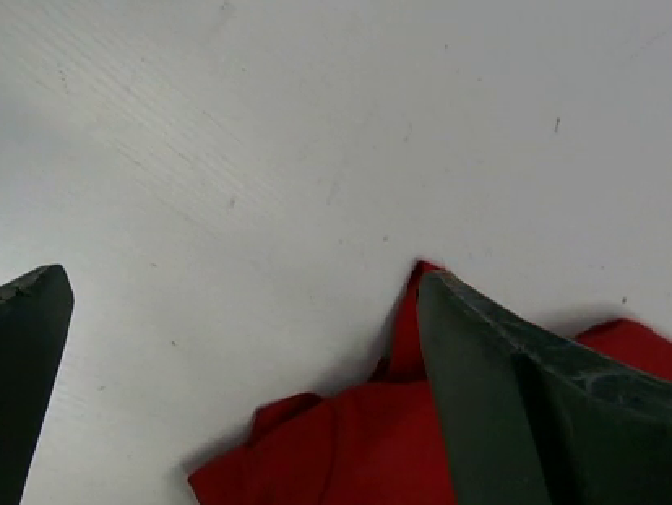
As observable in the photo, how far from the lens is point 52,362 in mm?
136

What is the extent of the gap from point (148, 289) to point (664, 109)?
0.45 metres

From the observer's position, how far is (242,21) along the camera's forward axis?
0.30 metres

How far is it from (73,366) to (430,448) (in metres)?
0.22

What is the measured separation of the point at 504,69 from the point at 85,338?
12.01 inches

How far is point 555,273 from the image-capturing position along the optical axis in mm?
521

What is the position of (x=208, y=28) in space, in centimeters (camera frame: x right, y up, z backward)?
(-6.1, 10.8, -29.6)

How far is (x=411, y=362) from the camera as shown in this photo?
42.8 cm

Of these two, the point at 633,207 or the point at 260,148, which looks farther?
the point at 633,207

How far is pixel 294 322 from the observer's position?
38.2 cm

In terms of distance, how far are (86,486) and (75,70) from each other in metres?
0.22

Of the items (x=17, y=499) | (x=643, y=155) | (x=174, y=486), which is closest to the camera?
(x=17, y=499)

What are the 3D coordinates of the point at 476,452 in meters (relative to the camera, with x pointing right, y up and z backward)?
(0.024, -0.034, -0.115)

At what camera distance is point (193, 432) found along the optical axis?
36.3 cm

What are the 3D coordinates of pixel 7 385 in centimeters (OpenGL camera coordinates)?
(-6.0, -2.4, -11.2)

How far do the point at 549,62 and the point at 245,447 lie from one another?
0.32 m

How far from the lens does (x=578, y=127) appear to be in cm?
48.4

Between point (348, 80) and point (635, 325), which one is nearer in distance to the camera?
point (348, 80)

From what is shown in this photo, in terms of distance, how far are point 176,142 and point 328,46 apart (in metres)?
0.10

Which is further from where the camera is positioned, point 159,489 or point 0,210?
point 159,489

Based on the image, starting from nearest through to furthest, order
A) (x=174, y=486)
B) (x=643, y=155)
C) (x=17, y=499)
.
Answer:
(x=17, y=499), (x=174, y=486), (x=643, y=155)

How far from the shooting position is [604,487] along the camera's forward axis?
7.3cm

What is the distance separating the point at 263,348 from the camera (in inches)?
14.75
